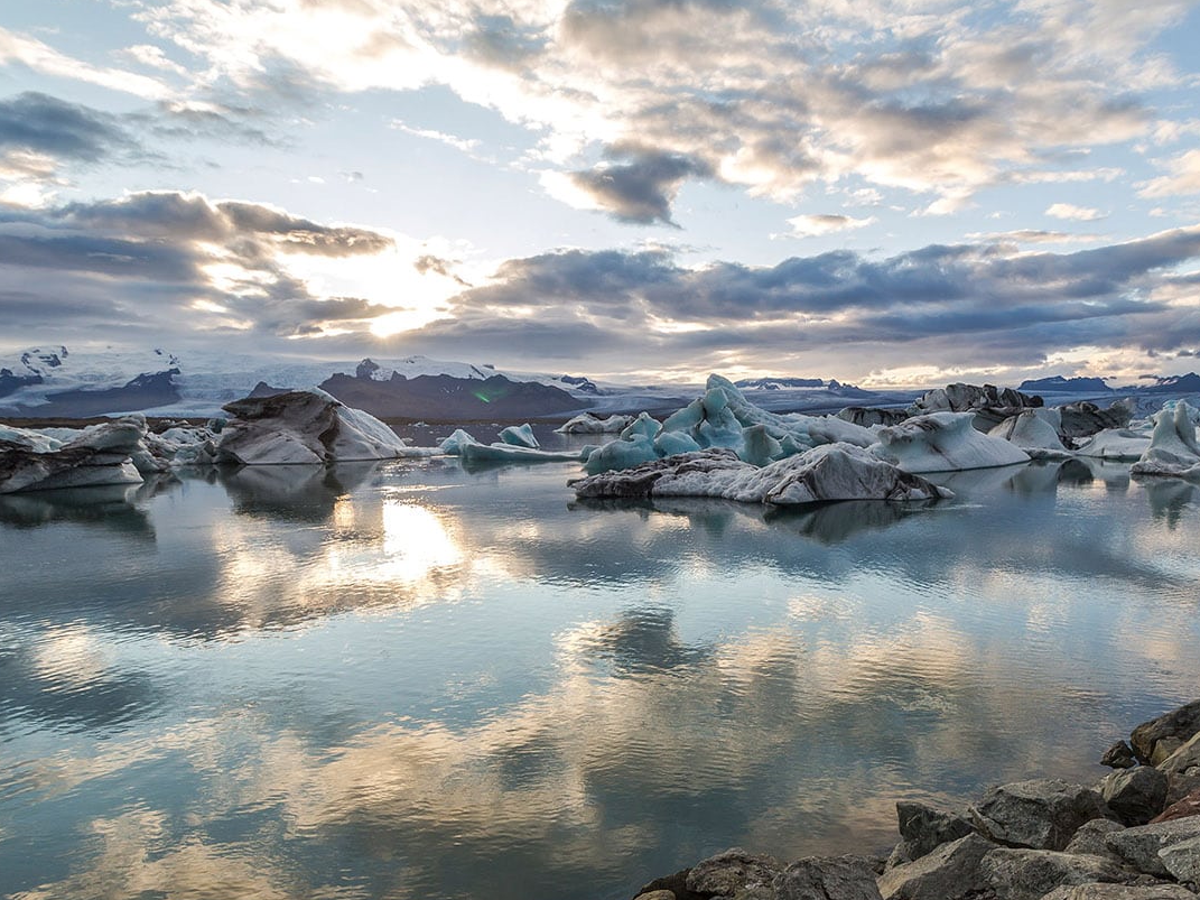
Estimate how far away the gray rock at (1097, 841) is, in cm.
352.3
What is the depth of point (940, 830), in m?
4.012
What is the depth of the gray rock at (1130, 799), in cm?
418.8
